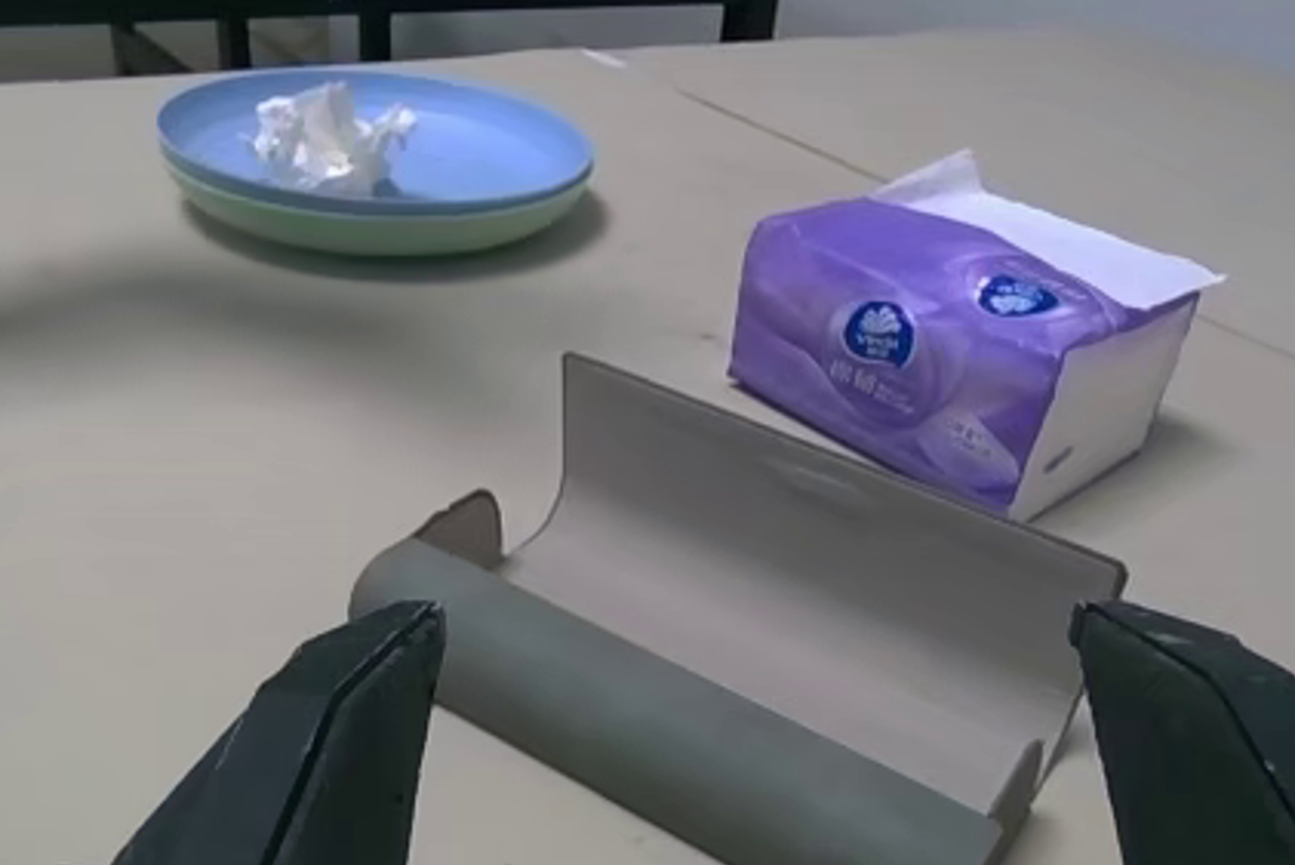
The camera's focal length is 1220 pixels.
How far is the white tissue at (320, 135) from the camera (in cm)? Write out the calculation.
Real size ≈ 5.5 cm
Opposite edges: (260, 127), (397, 147)
Apparent size = √((397 - 260)² + (147 - 127)²) = 138 px
Depth = focal length · real size / apparent size = 1220 · 5.5 / 138 = 48.6 cm
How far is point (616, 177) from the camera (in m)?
0.634
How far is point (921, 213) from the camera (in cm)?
40.7
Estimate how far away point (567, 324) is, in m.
0.469
